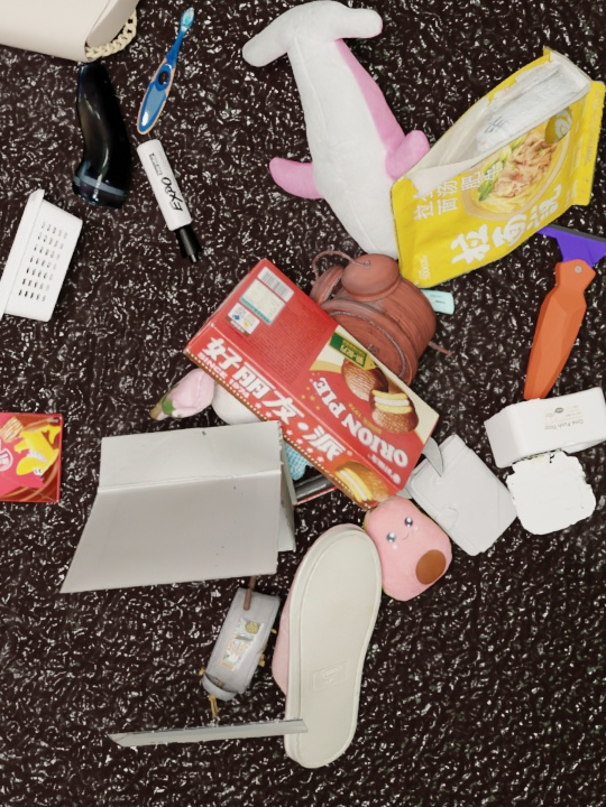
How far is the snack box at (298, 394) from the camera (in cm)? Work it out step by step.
Edges: (221, 304), (412, 471)
True span across the view ≈ 24.1 cm
Span in the image = √((412 - 221)² + (471 - 304)²) = 254 px
Focal length ≈ 1030 px
Depth = focal length × true span / span in the image = 1030 × 24.1 / 254 = 97.7 cm
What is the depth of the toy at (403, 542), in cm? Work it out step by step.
Edges: (393, 496), (422, 593)
True span across the view ≈ 10.6 cm
Span in the image = √((422 - 393)² + (593 - 496)²) = 101 px
Depth = focal length × true span / span in the image = 1030 × 10.6 / 101 = 108.1 cm
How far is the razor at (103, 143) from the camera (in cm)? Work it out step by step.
Edges: (101, 62), (94, 204)
True span across the view ≈ 14.0 cm
Span in the image = √((101 - 94)² + (204 - 62)²) = 142 px
Depth = focal length × true span / span in the image = 1030 × 14.0 / 142 = 101.5 cm
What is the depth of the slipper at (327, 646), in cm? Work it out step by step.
Edges: (348, 524), (300, 765)
True span across the view ≈ 25.5 cm
Span in the image = √((348 - 300)² + (765 - 524)²) = 246 px
Depth = focal length × true span / span in the image = 1030 × 25.5 / 246 = 106.8 cm
